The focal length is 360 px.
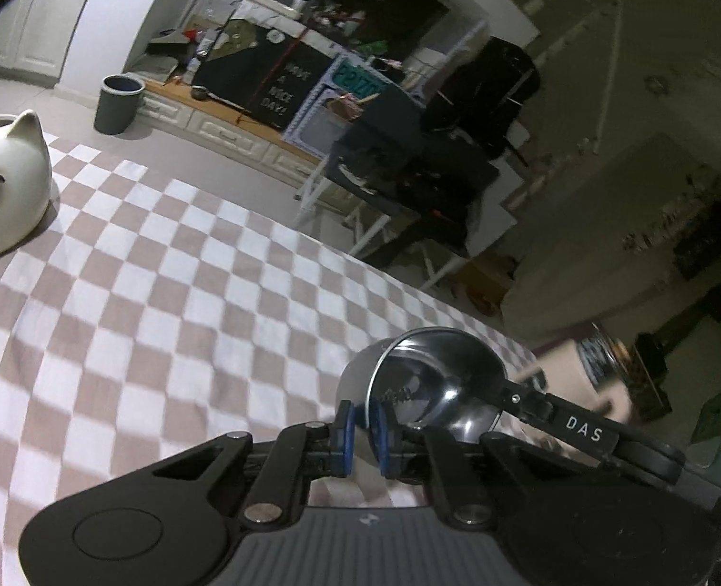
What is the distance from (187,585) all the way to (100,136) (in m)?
2.012

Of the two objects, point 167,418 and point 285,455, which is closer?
point 285,455

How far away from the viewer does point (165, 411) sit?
24.7 cm

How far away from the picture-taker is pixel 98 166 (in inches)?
13.26

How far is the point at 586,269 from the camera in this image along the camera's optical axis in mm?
2271

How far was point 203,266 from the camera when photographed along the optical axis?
0.362 meters

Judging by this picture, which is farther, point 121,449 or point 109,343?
point 109,343

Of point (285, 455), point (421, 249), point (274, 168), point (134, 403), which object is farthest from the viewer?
point (421, 249)

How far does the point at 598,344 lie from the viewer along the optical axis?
0.499 meters

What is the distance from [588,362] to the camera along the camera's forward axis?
50.0cm

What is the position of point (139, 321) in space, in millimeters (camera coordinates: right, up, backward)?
(-201, -22, -278)

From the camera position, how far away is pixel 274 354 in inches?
13.94

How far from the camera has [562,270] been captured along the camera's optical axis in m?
2.440

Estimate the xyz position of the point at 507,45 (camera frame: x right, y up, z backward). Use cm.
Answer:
(73.4, 129.6, -138.8)

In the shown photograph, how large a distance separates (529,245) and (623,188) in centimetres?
94.7

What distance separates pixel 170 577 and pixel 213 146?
2.094m

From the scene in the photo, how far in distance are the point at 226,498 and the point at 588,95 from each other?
244.9cm

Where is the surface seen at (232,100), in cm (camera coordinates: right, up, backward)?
(-68.9, 106.2, -164.6)

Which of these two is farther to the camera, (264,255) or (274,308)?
(264,255)

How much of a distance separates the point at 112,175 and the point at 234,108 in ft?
5.442

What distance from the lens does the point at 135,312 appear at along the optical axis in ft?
0.918

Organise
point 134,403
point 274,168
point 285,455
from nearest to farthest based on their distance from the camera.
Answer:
point 285,455 → point 134,403 → point 274,168

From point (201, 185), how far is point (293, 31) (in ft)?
3.006
